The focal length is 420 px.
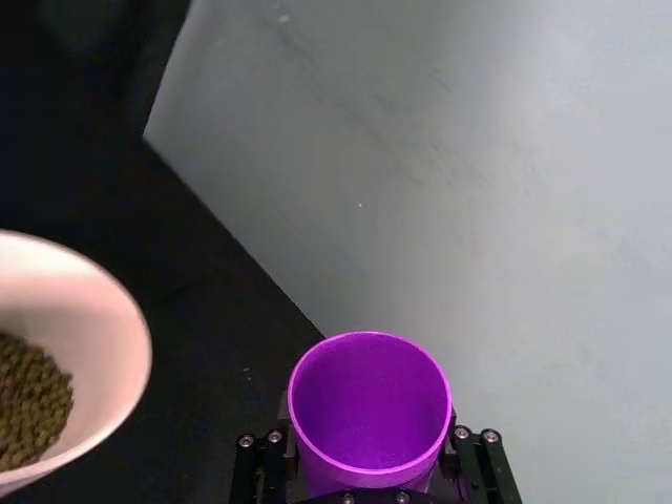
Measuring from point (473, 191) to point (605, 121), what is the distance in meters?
0.20

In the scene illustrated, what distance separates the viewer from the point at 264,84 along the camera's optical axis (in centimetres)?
75.9

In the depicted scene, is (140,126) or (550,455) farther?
(140,126)

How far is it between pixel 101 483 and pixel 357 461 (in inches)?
7.30

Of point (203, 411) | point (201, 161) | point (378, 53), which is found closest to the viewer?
point (203, 411)

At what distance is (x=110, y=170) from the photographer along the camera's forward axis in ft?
1.43

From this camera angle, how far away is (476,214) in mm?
664

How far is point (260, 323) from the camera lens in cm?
42.2

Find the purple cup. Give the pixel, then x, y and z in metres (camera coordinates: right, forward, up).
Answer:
[369, 404], at (0.014, 0.168, -0.062)

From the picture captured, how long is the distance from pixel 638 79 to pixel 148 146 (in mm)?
642

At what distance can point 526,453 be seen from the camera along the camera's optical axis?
2.376 ft

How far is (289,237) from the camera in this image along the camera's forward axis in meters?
0.81

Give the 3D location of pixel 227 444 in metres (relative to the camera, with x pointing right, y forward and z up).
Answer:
(-0.084, 0.319, -0.149)

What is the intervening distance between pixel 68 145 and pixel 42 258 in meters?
0.25

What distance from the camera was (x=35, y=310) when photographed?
0.24 m

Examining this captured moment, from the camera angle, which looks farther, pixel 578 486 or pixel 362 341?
pixel 578 486

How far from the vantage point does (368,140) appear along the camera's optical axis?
70.6cm

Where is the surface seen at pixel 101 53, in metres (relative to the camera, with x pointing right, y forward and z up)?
(-0.416, 0.729, 0.356)
